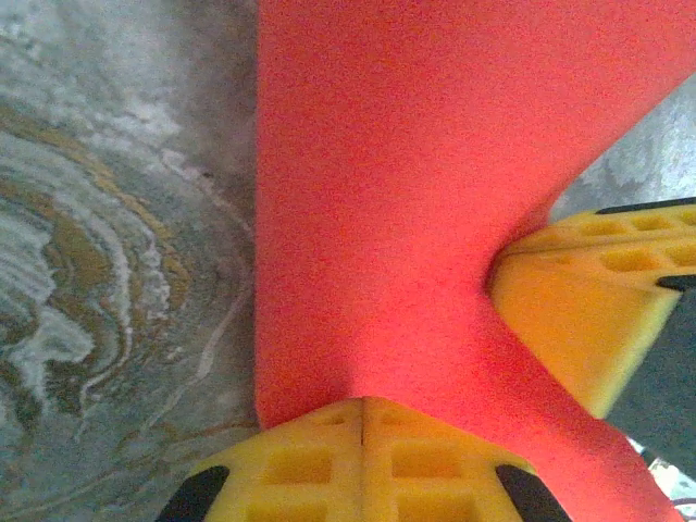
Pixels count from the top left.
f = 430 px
Query: How much distance separates the camera from pixel column 209, row 206?
Result: 0.063 metres
Query: Roughly how far is pixel column 606, row 369 from pixel column 558, row 25 in the actual scene?
Result: 0.076 metres
Query: Give me the direct distance from pixel column 479, row 216 to pixel column 209, row 206.
Result: 0.062 metres
Query: What's the camera's distance to pixel column 485, row 72?
Result: 0.081 metres
Query: Out of pixel column 216, row 380 and pixel column 479, row 216, which one is the farther away?
Result: Pixel column 479, row 216
Query: Now find how far pixel column 582, row 274 is from pixel column 216, row 380.
Result: 0.079 metres
Query: How far off is pixel column 582, row 274 from whoever took this picture?
Result: 0.094 metres
Query: the depth at pixel column 606, row 369?
Result: 0.092 metres
